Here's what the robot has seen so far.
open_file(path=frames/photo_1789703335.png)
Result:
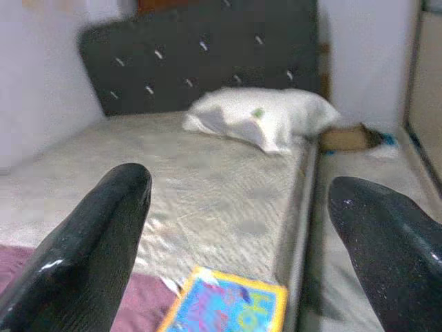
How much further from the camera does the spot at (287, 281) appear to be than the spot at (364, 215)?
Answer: 0.497 m
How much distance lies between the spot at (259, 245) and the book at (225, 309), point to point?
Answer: 0.174 m
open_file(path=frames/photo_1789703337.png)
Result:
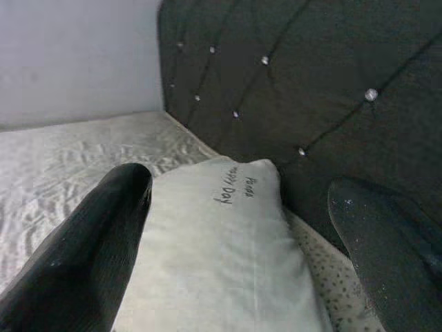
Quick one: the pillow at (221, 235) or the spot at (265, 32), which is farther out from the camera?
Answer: the spot at (265, 32)
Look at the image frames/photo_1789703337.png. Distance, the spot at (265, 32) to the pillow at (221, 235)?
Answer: 0.495 m
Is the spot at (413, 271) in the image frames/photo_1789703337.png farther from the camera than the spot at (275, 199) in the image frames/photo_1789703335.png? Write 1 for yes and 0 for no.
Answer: 0
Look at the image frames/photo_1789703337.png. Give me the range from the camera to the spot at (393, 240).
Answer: 0.068 m
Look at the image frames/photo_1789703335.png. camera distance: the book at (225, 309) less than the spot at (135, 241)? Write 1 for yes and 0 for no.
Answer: 0
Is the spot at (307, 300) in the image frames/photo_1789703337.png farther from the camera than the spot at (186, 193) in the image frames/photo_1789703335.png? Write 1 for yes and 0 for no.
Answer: 0
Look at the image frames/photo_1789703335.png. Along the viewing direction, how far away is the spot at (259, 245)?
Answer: 0.621 m
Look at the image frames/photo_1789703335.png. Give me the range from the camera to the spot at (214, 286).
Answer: 0.526 m
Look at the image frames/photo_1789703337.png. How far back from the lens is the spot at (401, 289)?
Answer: 0.066 m
